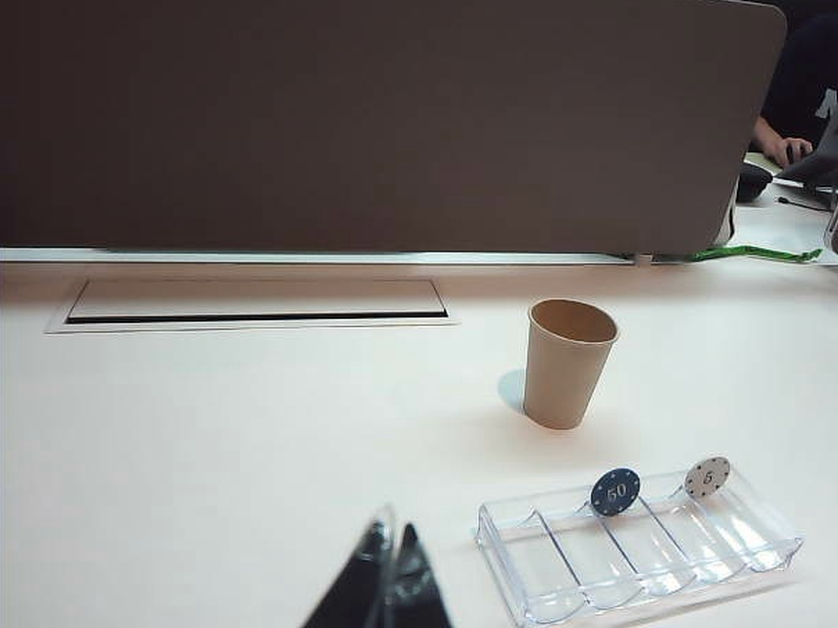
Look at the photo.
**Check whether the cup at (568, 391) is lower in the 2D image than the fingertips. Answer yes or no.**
No.

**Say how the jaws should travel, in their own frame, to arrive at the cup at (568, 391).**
Go 3.9 in right, 9.0 in down and 13.3 in forward.

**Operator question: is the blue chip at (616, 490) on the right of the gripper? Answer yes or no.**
Yes

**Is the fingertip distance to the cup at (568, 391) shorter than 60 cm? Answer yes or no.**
Yes

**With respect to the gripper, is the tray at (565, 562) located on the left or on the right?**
Should be right.

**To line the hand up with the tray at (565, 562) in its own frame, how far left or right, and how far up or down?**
Shift 3.1 in right and 10.4 in down.

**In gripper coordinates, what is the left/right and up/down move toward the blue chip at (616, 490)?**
Move 4.7 in right and 9.8 in down.

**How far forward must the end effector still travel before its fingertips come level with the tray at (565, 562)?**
Looks like 8.1 in.

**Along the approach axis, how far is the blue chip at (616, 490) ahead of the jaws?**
Something like 10.0 in.

